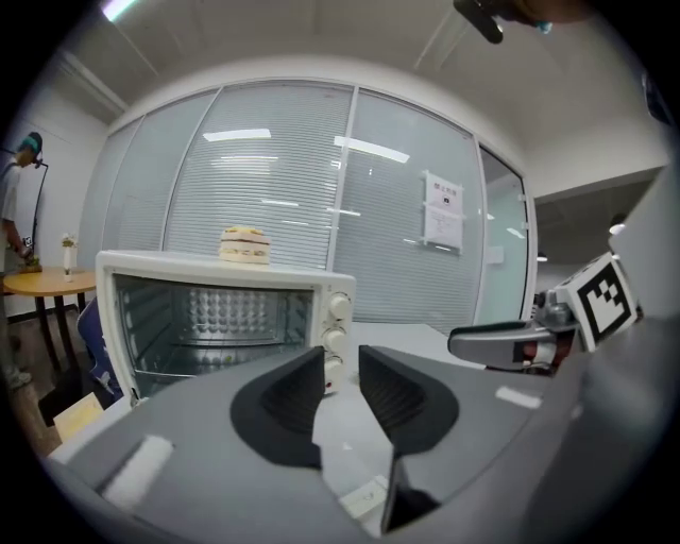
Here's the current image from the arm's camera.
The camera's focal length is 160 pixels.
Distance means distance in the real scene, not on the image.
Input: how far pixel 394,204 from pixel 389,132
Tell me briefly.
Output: Around 0.53 meters, point to point.
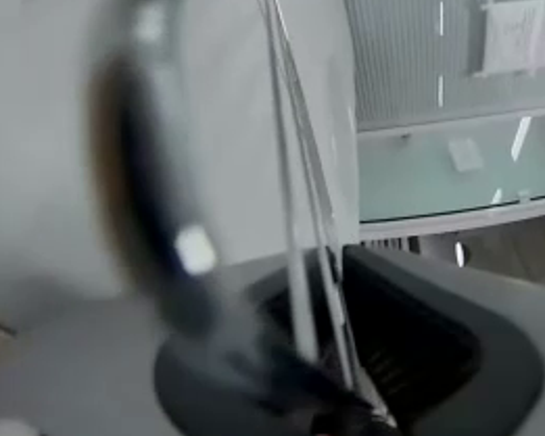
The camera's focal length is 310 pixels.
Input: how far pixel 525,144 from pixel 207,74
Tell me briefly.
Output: Around 2.45 meters, point to point.
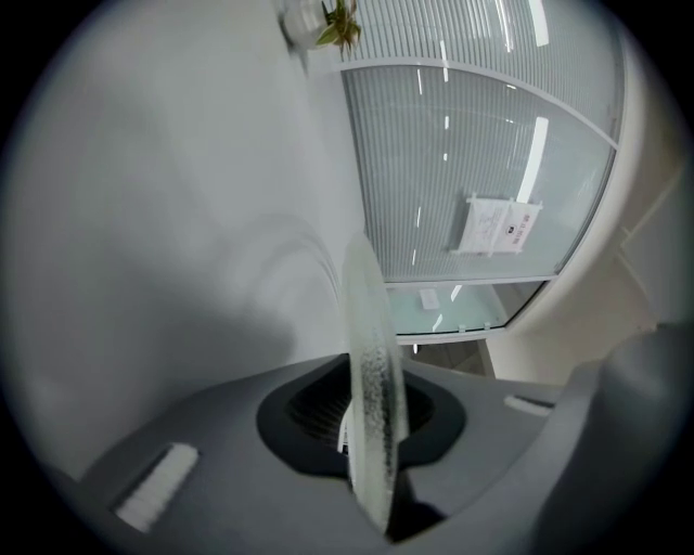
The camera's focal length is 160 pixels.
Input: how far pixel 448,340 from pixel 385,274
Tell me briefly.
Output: Around 1.33 meters, point to point.
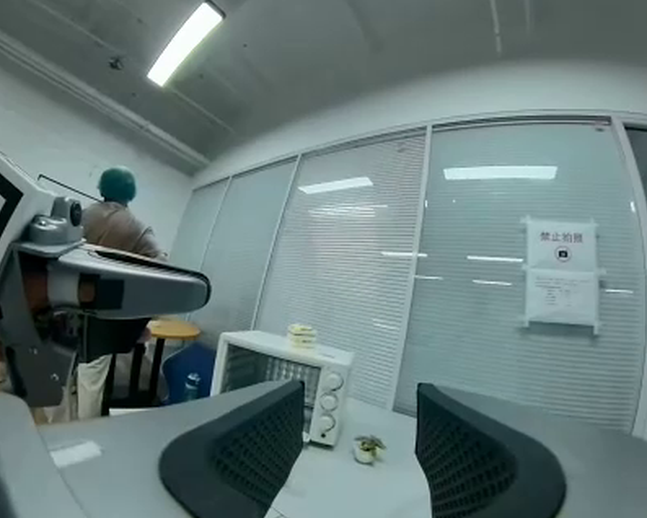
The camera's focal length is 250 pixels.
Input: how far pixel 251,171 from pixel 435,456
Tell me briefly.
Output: Around 2.69 meters, point to point.
